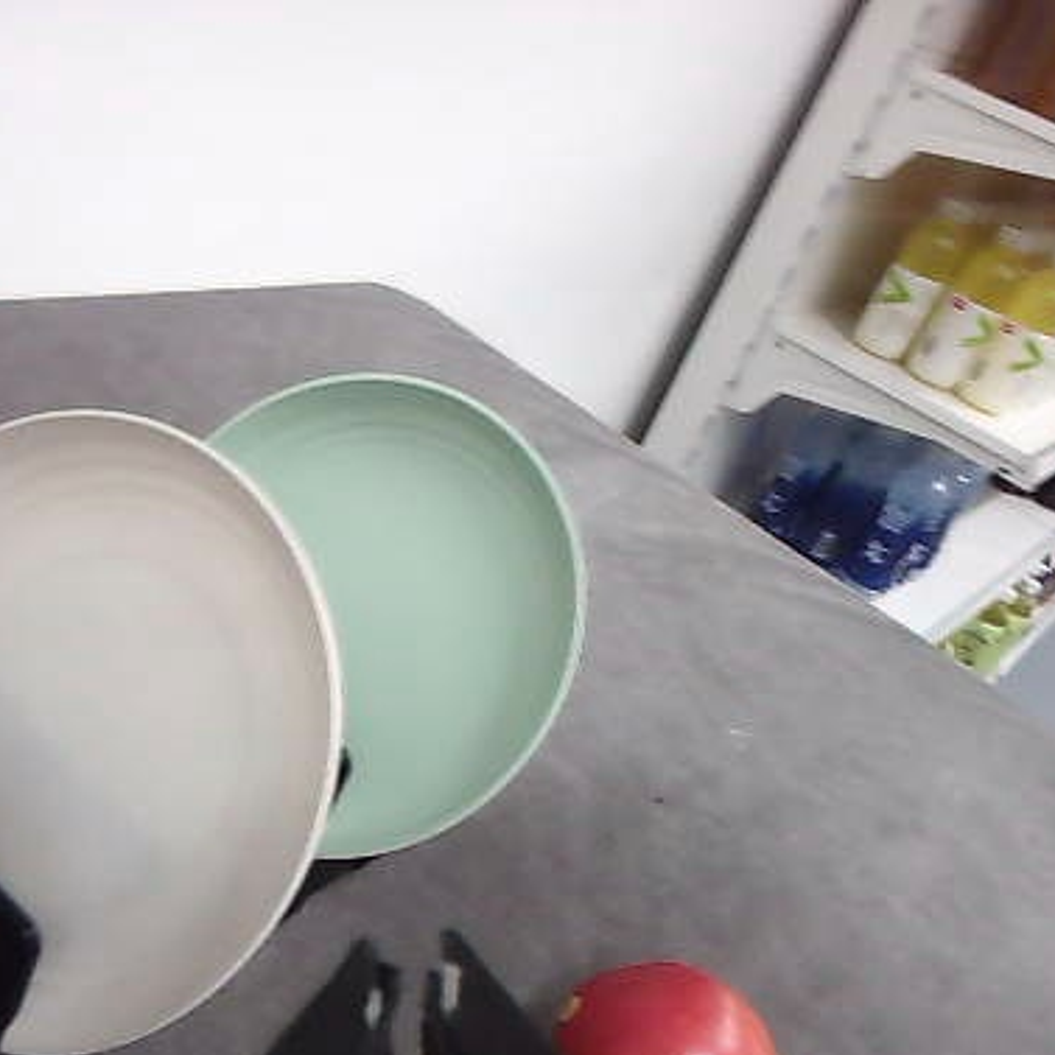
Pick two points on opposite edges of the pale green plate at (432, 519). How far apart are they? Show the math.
Actual size ~ 18.5 cm
Edges: (363, 377), (477, 804)
Size in the image = sqrt((477 - 363)**2 + (804 - 377)**2) = 442 px
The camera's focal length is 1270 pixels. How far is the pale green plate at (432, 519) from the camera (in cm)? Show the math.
Depth = focal length * actual size / size in the image = 1270 * 18.5 / 442 = 53.2 cm
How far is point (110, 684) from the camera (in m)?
0.428
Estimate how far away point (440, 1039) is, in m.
0.103
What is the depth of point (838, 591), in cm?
92.5
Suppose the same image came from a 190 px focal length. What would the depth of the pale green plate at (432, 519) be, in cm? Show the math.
Depth = focal length * actual size / size in the image = 190 * 18.5 / 442 = 8.0 cm
